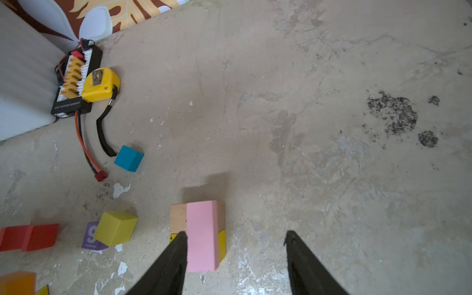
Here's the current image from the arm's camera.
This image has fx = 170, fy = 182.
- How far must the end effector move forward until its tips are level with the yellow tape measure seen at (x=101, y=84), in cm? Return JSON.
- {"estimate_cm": 24.7}
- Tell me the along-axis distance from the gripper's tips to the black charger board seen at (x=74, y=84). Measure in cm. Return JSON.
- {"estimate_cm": 27.2}
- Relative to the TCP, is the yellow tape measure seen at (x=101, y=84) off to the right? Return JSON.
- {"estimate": false}
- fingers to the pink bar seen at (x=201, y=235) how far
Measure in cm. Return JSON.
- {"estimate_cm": 8.5}
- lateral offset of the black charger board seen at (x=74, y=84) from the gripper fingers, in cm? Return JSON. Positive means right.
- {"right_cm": -30.2}
